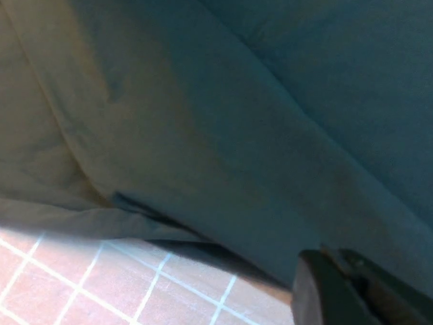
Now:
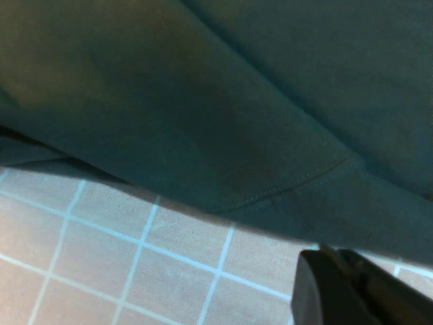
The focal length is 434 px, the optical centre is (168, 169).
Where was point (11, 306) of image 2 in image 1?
out of view
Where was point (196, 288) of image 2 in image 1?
out of view
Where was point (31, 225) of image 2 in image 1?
[184, 310]
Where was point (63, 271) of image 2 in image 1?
out of view
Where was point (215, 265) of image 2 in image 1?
out of view
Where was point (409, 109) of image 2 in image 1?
out of view
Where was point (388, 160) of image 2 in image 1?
out of view
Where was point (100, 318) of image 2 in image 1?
out of view
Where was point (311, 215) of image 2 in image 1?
out of view
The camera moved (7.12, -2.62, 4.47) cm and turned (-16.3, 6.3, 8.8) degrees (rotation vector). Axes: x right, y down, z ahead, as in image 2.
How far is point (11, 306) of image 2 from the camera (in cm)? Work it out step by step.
In image 1: out of view, so can't triangulate
Depth: about 27.0 cm
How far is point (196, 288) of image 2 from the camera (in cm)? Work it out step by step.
In image 1: out of view, so can't triangulate
Depth: about 25.9 cm
